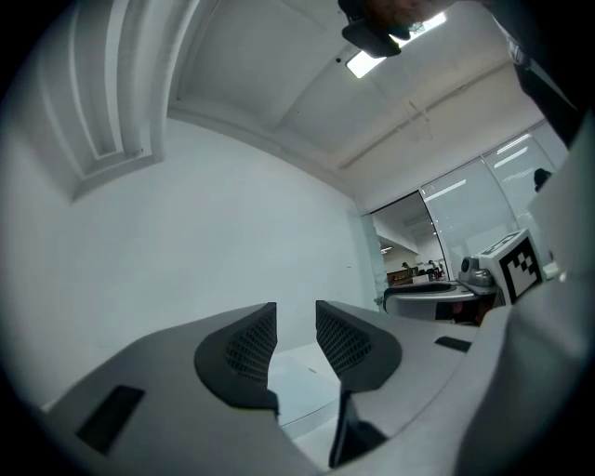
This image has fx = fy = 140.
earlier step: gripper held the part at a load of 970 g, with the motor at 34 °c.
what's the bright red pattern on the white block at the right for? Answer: the pattern on that white block is actually black, not red, and the photo doesn't show what it's for.
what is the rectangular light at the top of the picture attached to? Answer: the rectangular light is on the ceiling.
I'd like to know the distance between the spot at 351,198 and the point at pixel 232,215. Measure in meters. Answer: Somewhere around 1.80 meters.
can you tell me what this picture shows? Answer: it's a fisheye view past two dark-tipped gripper fingers into a bright white room, with glass panels and a white block with a black-and-white marker over on the right.
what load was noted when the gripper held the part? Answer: the noted load was 970 g.
